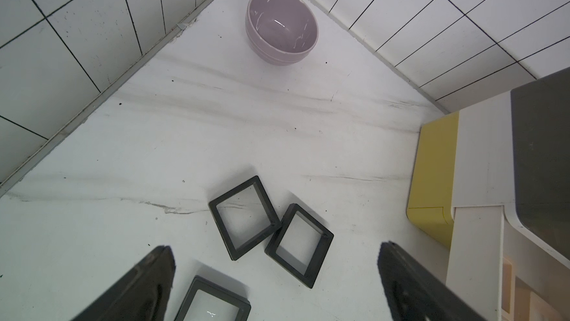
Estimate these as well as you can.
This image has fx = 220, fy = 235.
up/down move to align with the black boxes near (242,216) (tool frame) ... 13.3 cm down
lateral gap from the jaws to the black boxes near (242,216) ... 3.4 cm left
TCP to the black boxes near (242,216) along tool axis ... 14.1 cm
